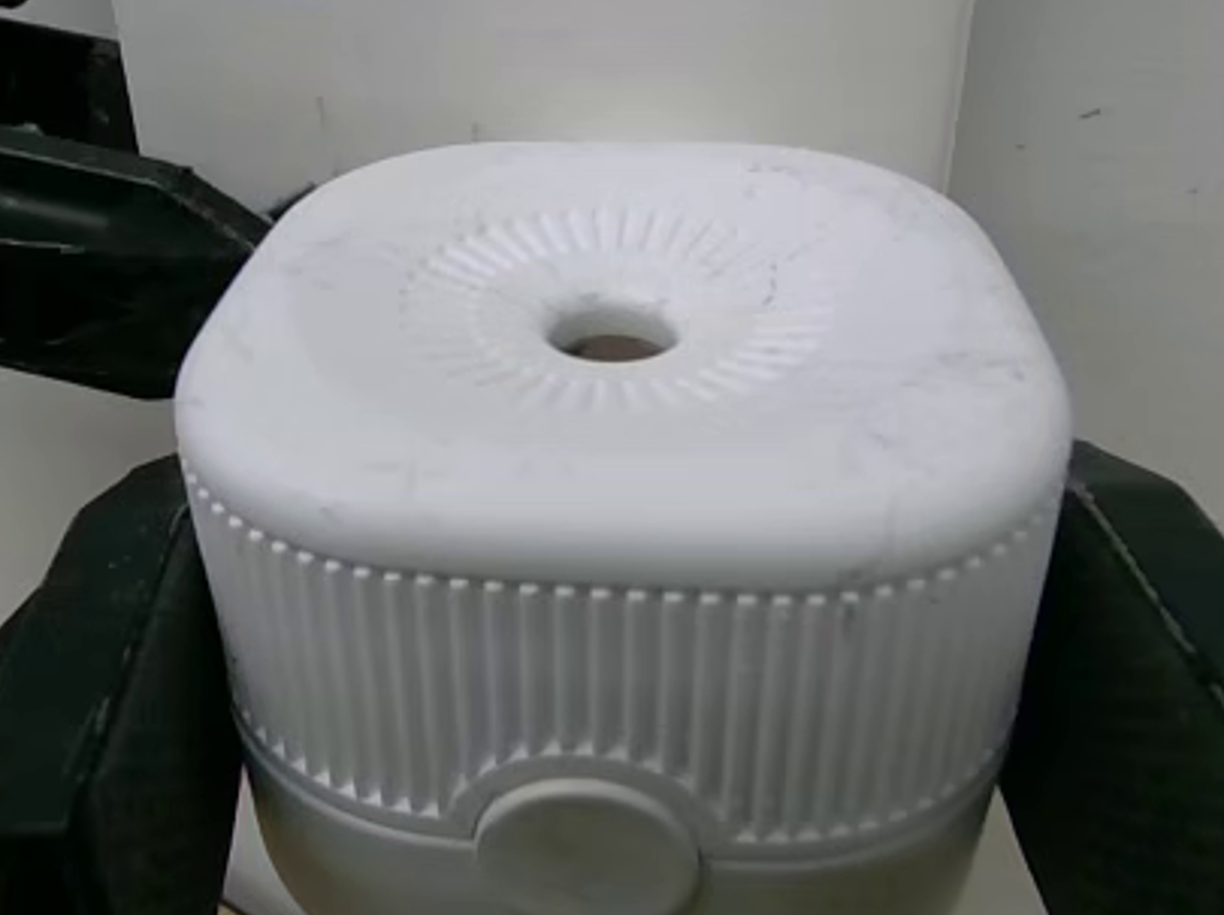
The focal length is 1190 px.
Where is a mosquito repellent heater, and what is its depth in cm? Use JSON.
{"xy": [615, 520], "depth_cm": 6.2}
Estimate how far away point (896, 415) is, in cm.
6.8
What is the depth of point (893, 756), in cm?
6.7
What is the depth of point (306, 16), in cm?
11.8
